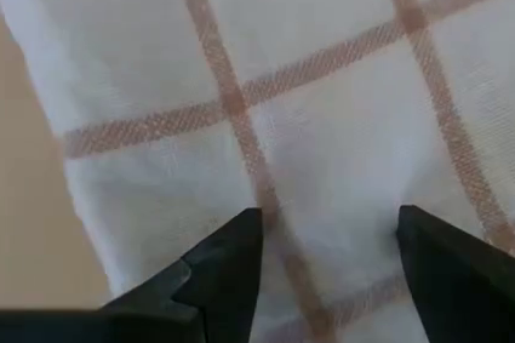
1. Measured only along the gripper's pointing direction, how far away from the fingertips is the cloth seen at (324, 83), in cm? Just the number.
1.9
2. Estimate the left/right move needed to align the gripper with the cloth seen at (324, 83). Answer in cm.
0.2 to the left
3. Which way, up or down in the wrist camera picture, should the jaws move so they point straight at the cloth seen at (324, 83)?
up
